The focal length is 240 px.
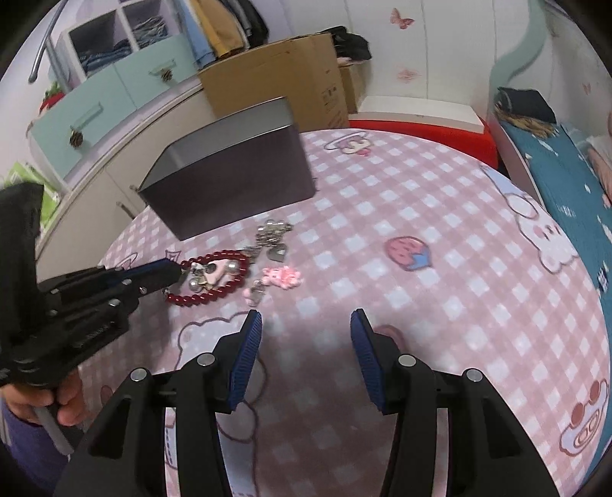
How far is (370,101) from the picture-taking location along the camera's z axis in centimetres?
106.3

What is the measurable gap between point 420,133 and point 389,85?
42.7cm

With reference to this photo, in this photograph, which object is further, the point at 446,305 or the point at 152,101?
the point at 152,101

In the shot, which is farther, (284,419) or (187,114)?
(187,114)

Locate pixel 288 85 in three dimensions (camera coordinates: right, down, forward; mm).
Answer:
(-60, -545, 614)

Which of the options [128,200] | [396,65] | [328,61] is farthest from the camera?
[396,65]

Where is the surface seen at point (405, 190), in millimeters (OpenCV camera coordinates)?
(80, -53, 177)

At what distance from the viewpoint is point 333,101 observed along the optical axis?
75.8 cm

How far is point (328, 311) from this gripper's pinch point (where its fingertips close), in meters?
0.014

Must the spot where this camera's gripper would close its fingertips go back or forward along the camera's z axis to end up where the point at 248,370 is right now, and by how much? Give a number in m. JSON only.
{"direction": "back", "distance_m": 0.040}

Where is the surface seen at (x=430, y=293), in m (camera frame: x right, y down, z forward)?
(0.073, 0.022, 0.125)

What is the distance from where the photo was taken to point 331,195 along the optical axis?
0.193 meters

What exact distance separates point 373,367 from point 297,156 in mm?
147

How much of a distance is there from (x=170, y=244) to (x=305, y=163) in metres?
0.154

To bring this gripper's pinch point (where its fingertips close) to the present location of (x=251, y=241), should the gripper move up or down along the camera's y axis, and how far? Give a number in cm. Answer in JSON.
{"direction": "up", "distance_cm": 4.8}

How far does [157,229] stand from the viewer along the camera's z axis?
0.775 ft

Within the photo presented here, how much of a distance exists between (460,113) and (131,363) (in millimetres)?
1414

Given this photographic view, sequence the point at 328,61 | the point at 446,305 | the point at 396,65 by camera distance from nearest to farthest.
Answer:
the point at 446,305, the point at 328,61, the point at 396,65

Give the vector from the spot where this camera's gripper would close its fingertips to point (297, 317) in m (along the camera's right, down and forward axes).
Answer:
(-0.007, 0.000, 0.009)

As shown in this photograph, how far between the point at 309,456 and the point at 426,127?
1.185m

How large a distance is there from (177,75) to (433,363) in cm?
114.3

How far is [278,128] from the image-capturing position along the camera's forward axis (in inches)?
5.67

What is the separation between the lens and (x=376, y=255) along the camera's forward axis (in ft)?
0.491

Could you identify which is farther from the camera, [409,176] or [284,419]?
[409,176]

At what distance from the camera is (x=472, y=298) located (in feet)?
0.378

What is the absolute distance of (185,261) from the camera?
18.6cm

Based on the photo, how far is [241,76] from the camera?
2.003 ft
